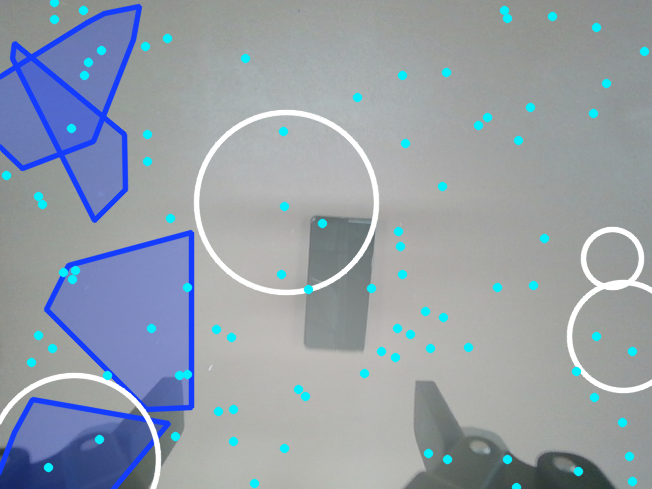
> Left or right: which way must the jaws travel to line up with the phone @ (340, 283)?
right
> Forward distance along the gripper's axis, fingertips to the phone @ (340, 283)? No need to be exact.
29 cm
